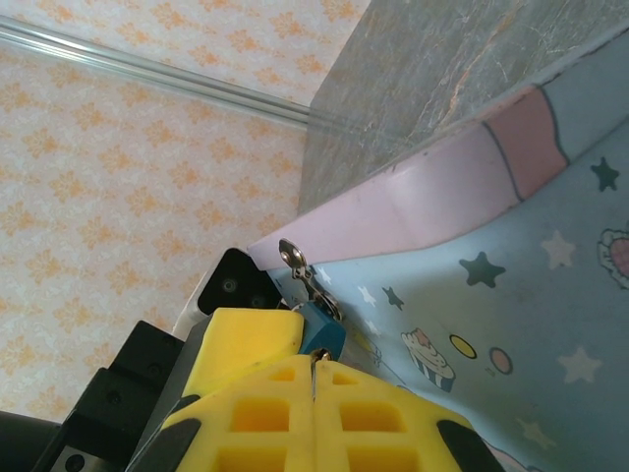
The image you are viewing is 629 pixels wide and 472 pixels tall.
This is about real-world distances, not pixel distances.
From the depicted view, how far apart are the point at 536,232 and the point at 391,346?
0.061 metres

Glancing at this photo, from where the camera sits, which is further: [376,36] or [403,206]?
[376,36]

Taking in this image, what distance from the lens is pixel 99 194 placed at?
68.6 cm

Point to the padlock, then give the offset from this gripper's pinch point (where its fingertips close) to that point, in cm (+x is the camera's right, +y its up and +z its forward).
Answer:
(320,336), offset (0.0, 0.4, 2.3)

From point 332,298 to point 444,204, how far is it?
0.072 meters

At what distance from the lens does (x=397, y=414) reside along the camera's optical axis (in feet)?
0.226

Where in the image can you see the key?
(314,360)

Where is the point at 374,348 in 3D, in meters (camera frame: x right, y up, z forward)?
(0.018, -0.037, 0.124)

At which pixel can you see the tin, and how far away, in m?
(511, 295), 0.070 m

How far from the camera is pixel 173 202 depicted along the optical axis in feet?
2.386

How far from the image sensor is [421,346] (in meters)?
0.098

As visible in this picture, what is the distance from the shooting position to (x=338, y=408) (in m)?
0.068

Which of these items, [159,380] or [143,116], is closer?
[159,380]

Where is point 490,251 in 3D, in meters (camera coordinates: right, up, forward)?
(0.031, -0.003, 0.068)

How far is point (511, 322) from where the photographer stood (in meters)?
0.072

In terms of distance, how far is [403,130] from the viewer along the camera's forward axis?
374 millimetres

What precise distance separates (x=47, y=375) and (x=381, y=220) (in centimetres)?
72.7

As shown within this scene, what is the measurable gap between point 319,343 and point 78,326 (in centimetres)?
66.3

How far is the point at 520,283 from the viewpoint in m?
0.068

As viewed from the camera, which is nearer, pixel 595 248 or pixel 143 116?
pixel 595 248
